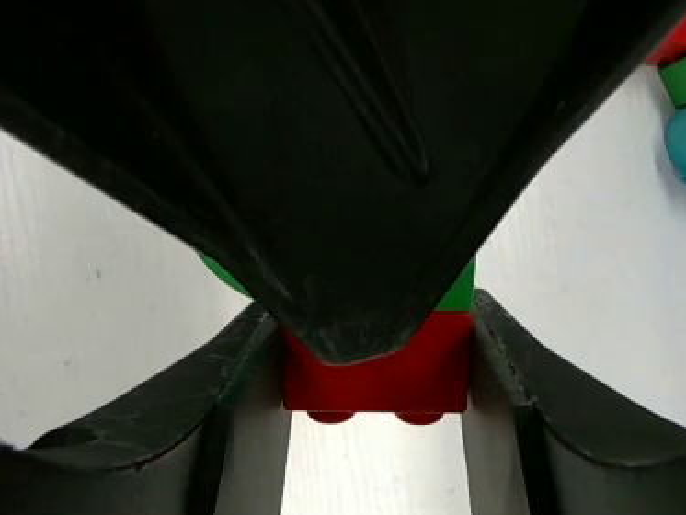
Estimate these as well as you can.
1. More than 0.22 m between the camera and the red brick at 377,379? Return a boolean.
False
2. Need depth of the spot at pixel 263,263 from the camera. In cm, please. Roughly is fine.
Approximately 8 cm.
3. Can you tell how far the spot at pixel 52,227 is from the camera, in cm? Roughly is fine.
The spot at pixel 52,227 sits about 28 cm away.
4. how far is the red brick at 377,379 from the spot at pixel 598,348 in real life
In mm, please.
It's about 221 mm.
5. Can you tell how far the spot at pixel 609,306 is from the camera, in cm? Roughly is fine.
The depth is 32 cm.
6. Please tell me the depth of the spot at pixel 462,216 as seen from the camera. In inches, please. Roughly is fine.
Around 3 in.
